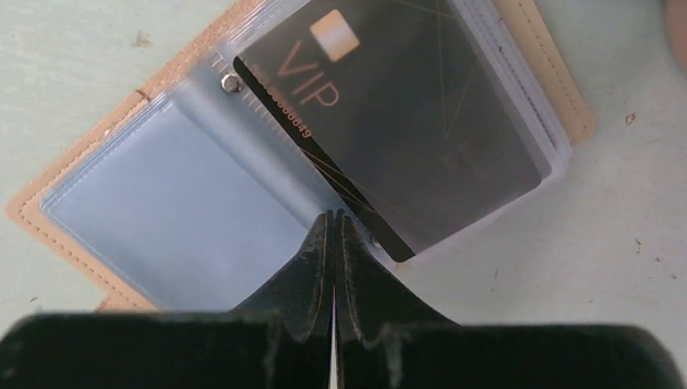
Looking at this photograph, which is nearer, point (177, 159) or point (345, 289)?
point (345, 289)

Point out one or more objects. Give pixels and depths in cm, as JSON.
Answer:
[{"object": "card holder", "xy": [167, 207], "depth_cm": 14.4}]

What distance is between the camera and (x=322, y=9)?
11.3 cm

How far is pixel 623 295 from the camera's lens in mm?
206

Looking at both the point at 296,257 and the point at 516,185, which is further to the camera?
the point at 516,185

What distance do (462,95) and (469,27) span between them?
0.059ft

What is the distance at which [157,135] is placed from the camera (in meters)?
0.14

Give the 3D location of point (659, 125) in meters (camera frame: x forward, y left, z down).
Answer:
(0.168, -0.114, -0.025)

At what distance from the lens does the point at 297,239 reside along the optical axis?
0.503ft

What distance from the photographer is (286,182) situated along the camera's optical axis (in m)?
0.14

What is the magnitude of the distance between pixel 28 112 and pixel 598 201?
19.3cm

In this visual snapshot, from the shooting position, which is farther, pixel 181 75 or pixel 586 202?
pixel 586 202

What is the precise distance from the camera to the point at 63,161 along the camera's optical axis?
13.6cm

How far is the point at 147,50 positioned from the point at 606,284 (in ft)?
0.65

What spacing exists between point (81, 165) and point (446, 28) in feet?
0.36

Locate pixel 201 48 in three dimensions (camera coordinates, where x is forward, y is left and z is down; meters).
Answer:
(0.128, 0.040, -0.041)

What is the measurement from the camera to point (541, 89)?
14.1 centimetres

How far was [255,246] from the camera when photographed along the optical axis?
15.2 cm
